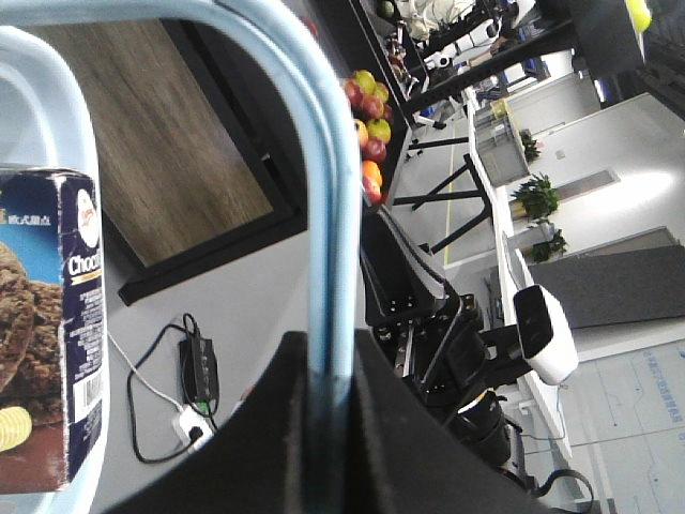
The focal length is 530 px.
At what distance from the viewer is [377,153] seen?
1291mm

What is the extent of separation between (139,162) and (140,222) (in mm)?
168

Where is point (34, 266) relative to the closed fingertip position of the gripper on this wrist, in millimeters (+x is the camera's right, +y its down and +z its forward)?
(-116, -17, 88)

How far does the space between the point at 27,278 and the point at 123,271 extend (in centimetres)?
128.6

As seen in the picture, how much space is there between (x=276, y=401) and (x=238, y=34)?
6.1 cm

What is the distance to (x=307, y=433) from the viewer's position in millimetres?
100

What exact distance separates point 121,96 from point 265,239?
437mm

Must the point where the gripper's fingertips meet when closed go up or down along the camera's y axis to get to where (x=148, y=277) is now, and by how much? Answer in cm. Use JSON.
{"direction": "down", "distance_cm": 8.7}

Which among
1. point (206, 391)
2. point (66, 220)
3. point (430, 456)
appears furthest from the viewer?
point (206, 391)

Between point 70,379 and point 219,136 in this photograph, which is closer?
point 70,379

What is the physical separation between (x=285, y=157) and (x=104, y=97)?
1.348 ft

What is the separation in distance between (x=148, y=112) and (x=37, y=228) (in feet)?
3.321

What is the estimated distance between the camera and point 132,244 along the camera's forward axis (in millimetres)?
1355

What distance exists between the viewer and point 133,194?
1268mm

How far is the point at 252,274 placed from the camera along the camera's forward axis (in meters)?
2.026

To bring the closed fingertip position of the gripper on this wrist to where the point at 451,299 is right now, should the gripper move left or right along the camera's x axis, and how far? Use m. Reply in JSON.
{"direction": "right", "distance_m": 0.078}

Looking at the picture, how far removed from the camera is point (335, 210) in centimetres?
9.2

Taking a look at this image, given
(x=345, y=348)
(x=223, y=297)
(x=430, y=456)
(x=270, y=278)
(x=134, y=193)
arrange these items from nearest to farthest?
(x=430, y=456)
(x=345, y=348)
(x=134, y=193)
(x=223, y=297)
(x=270, y=278)

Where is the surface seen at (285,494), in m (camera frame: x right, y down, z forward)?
(-0.005, 0.030, 0.062)

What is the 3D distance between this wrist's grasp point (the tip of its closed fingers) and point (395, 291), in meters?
0.216

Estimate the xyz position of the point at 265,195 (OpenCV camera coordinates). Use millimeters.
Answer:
(-143, -85, 1186)

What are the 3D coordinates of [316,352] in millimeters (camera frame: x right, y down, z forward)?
(-3, 23, 103)

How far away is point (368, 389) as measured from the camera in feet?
0.301

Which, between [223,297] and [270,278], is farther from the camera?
[270,278]

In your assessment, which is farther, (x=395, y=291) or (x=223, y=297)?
(x=223, y=297)

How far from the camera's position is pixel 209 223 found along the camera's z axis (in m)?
1.261

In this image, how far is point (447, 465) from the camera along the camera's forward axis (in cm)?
7.0
